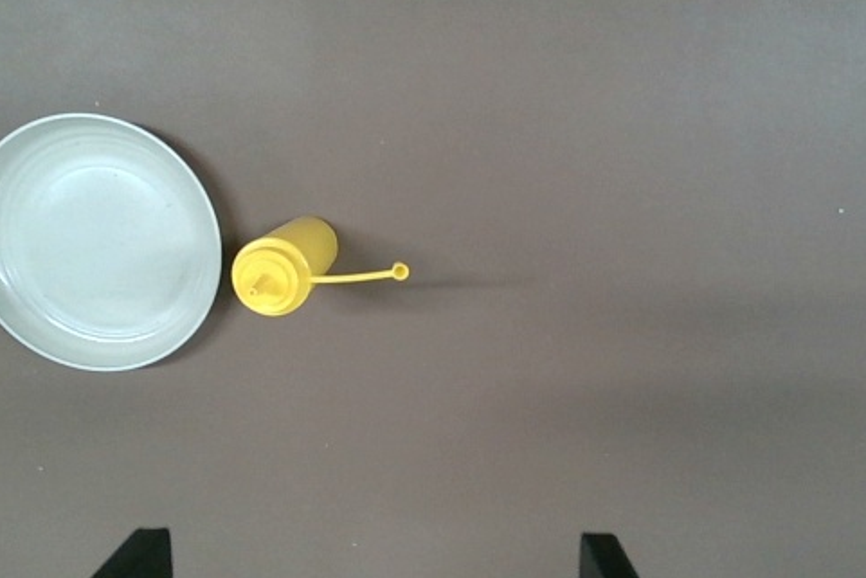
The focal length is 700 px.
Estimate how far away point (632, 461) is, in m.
0.590
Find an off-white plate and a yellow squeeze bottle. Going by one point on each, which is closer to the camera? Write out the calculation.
Off-white plate: pixel (89, 220), depth ≈ 54.0 cm
Yellow squeeze bottle: pixel (276, 269), depth ≈ 40.3 cm
Depths: 40.3 < 54.0
Closer to the camera: yellow squeeze bottle
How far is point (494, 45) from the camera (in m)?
0.517
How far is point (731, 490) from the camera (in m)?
0.596
